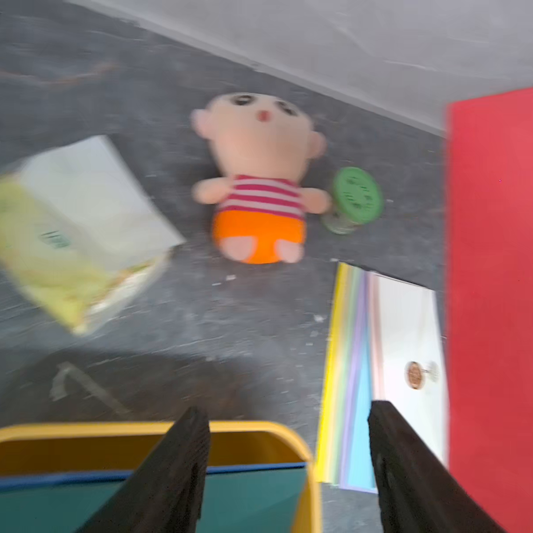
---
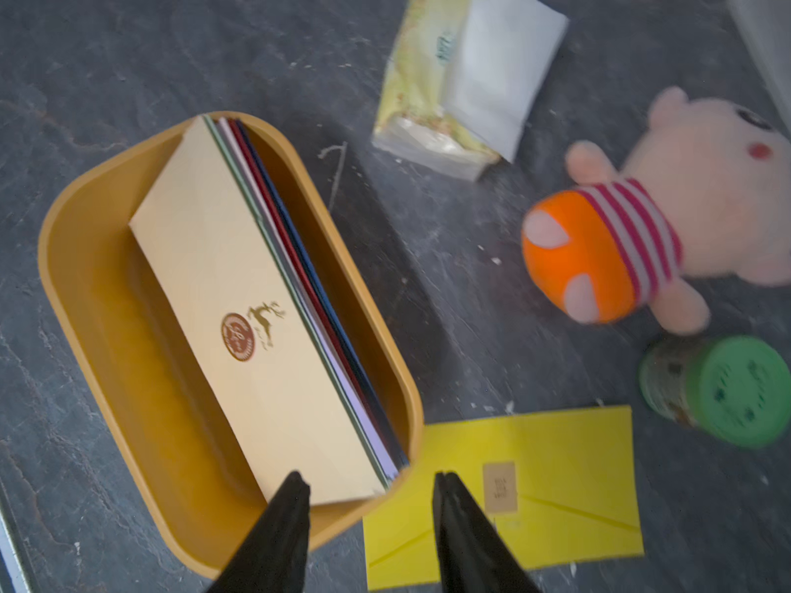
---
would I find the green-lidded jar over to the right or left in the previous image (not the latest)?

right

